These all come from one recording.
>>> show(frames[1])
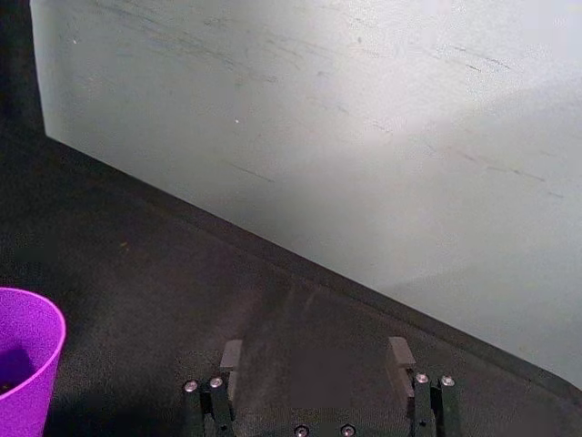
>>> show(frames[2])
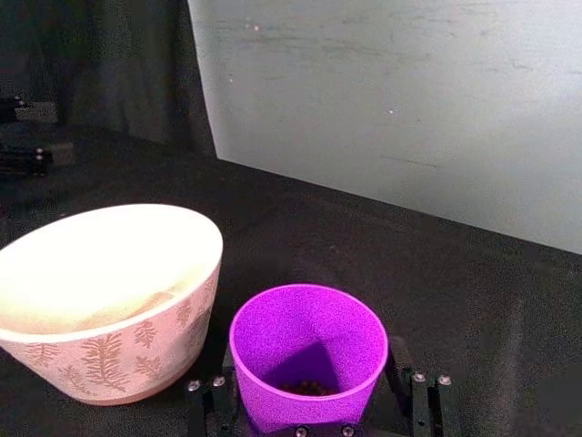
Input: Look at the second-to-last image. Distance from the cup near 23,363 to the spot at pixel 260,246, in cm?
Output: 26.3 centimeters
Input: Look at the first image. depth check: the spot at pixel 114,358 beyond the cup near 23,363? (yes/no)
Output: Yes
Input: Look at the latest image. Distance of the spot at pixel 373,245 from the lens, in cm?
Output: 35.7 centimeters
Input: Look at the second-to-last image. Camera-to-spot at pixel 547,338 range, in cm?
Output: 67.7 centimeters
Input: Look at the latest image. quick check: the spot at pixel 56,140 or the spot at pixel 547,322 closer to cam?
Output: The spot at pixel 547,322
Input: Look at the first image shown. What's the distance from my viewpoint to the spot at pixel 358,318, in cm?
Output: 36.2 centimeters
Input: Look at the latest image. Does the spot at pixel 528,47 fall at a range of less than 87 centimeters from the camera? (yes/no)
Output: Yes
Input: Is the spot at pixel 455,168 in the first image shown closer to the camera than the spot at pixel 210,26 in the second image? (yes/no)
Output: Yes
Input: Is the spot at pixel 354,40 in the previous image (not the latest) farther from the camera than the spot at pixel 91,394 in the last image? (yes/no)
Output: Yes
